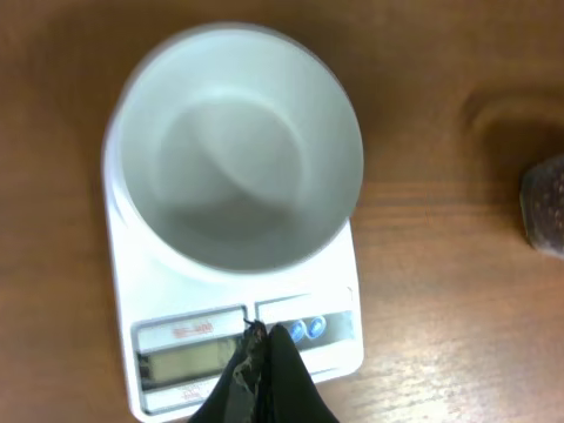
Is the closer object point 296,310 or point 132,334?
point 132,334

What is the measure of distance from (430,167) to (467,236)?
0.066 metres

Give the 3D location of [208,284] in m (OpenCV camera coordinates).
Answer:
(-0.045, 0.044, 0.230)

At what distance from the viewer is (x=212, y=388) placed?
0.765 ft

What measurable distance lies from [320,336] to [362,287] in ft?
0.179

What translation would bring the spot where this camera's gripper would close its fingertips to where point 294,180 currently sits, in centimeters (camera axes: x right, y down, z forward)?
(1.0, -5.2, 13.2)

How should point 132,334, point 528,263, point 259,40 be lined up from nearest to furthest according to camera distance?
point 259,40, point 132,334, point 528,263

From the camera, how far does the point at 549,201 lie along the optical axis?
1.015 ft

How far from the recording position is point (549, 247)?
326 millimetres

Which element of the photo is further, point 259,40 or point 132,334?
point 132,334

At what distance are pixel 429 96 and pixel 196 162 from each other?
0.215 m

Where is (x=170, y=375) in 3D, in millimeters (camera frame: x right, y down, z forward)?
(-66, 98, 225)

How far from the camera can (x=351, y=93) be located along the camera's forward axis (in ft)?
0.984

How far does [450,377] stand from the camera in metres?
0.306

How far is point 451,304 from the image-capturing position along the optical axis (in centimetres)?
31.1

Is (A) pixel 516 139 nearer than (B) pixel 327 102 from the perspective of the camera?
No

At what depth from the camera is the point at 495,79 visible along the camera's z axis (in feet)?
1.141

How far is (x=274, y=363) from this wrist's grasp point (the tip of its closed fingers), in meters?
0.023

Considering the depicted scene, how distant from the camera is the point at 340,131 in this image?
0.206 meters

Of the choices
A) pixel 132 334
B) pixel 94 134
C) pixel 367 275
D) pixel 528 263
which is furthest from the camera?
pixel 528 263

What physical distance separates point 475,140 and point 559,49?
15.0cm

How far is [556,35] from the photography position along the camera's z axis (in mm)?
378

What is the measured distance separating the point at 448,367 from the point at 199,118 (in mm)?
268

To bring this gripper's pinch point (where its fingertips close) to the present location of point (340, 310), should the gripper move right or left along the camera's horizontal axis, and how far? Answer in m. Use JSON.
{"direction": "right", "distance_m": 0.042}

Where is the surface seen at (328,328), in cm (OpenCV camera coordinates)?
(3.1, 7.9, 25.8)

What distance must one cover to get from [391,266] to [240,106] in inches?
6.60

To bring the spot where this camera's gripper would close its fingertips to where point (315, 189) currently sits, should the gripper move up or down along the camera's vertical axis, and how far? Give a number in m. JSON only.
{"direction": "up", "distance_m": 0.046}
